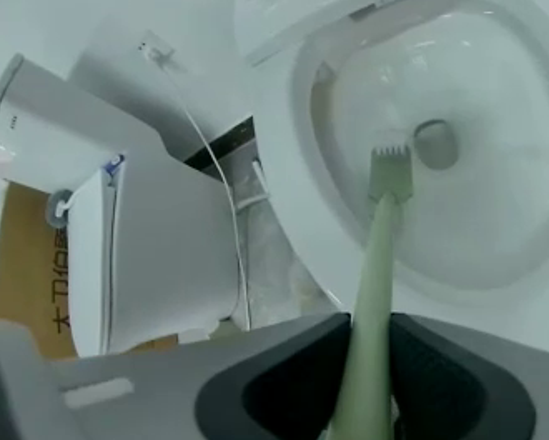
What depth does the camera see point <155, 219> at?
about 62.3 cm

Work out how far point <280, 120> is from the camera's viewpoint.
about 25.7 cm

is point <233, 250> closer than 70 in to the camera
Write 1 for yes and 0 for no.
1

